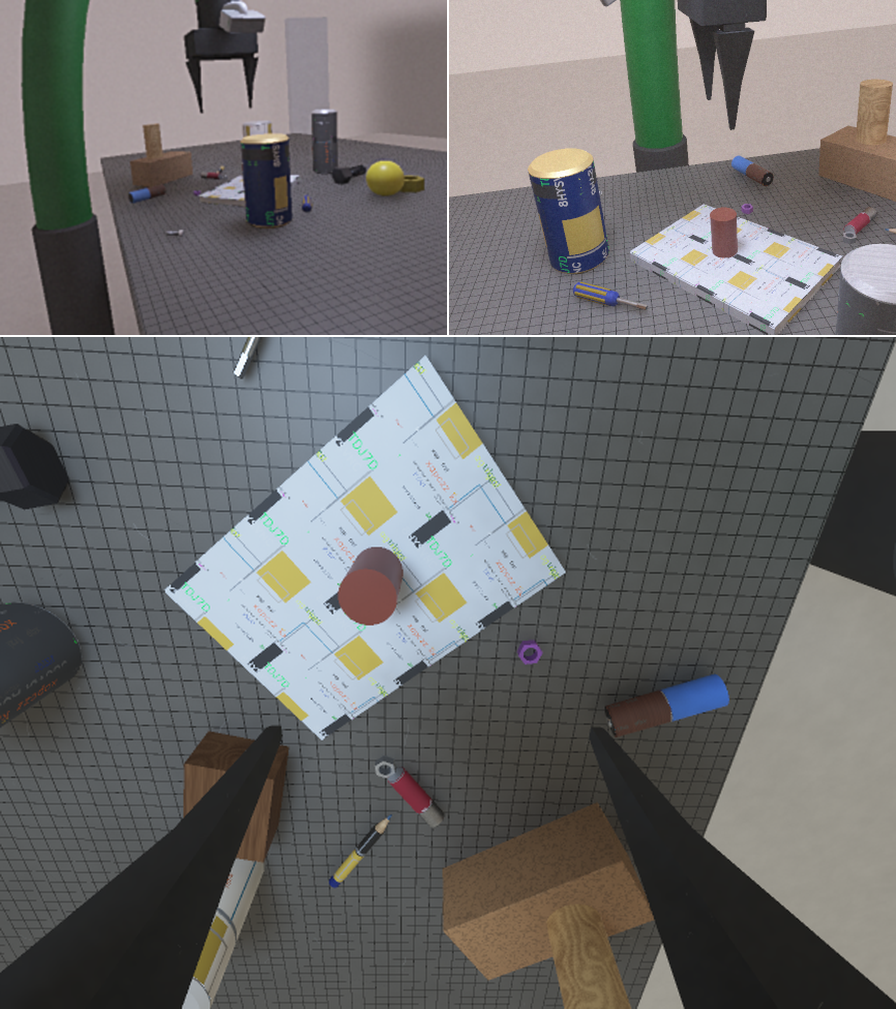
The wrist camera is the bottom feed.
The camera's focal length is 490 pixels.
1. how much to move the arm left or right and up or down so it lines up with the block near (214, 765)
In the plane normal to the approach direction, the tool must move to align with the block near (214, 765) by 14 centimeters left and 11 centimeters down.
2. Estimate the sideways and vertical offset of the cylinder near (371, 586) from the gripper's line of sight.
Relative to where the gripper currently aims, the cylinder near (371, 586) lies 3 centimeters left and 1 centimeter up.
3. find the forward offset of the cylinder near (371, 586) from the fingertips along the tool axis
Depth-wise, along the approach, the cylinder near (371, 586) lies in front of the fingers by 10 centimeters.
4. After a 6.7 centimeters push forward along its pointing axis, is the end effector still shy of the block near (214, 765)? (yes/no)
Yes.
